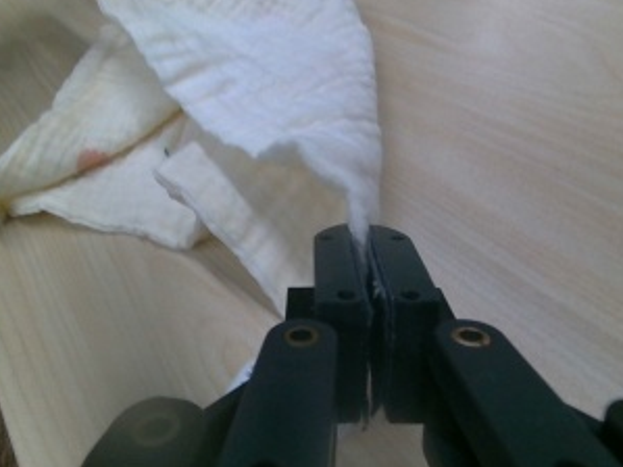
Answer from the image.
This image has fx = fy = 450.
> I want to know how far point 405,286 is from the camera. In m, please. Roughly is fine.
0.08 metres
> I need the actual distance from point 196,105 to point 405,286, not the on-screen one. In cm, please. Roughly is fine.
14 centimetres
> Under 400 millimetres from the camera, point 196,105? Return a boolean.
true
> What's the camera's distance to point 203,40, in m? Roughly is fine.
0.22 metres
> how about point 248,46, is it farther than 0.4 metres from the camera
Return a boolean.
false
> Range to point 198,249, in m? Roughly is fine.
0.17 metres
